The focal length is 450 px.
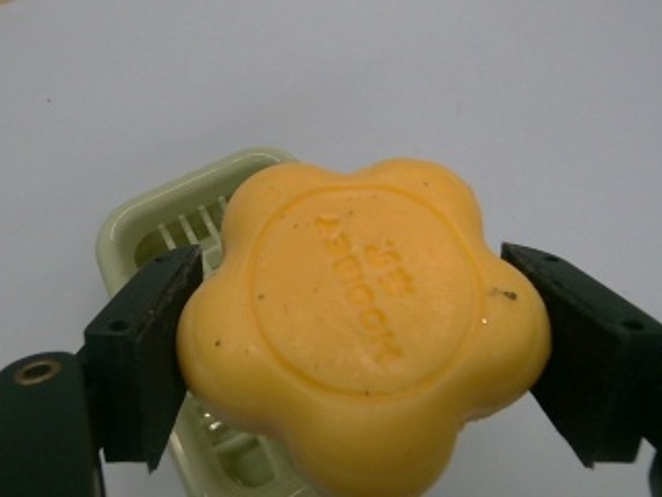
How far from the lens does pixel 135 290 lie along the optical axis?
0.251 ft

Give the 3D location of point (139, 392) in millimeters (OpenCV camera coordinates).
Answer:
(-29, 21, 65)

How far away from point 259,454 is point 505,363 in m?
0.104

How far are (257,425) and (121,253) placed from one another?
0.117 m

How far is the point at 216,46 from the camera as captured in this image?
0.807ft

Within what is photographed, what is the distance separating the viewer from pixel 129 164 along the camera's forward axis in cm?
21.1

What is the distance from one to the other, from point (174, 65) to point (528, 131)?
7.40 inches

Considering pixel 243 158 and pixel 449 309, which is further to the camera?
pixel 243 158

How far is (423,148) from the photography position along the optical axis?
0.222 meters

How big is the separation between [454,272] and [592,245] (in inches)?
6.44

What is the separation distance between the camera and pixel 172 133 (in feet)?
0.721

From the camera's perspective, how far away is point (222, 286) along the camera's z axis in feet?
0.230

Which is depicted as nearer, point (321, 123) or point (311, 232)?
point (311, 232)

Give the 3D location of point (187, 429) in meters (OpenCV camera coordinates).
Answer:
(-0.044, 0.056, 0.135)

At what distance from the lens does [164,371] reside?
0.072 meters

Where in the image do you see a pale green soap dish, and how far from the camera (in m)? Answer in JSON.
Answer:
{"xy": [164, 222], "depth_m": 0.174}

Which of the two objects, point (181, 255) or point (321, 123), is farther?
point (321, 123)

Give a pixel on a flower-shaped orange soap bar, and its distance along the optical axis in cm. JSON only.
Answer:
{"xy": [365, 319], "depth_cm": 6.6}

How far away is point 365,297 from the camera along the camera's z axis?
6.7cm
